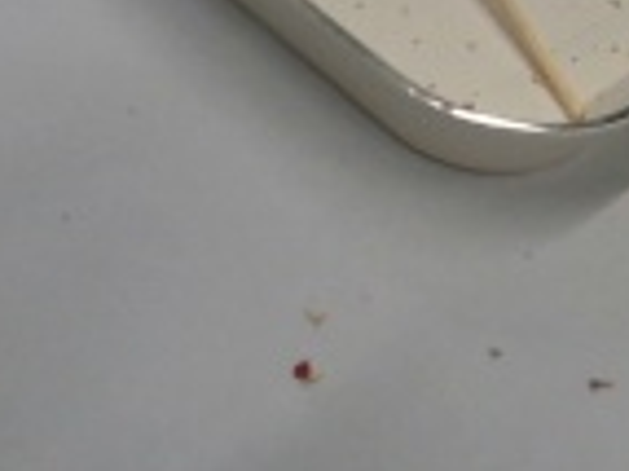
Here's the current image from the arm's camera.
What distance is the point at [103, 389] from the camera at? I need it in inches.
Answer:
About 5.6 inches.
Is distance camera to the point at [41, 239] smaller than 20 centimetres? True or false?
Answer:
true
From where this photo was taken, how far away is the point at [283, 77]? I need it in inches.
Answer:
I'd estimate 7.4 inches.
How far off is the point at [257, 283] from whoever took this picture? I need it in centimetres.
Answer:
15.9 centimetres or so.
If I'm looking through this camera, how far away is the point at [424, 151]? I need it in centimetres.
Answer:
It's 18.0 centimetres away.
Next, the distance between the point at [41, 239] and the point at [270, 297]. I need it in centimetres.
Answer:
3.9 centimetres or so.
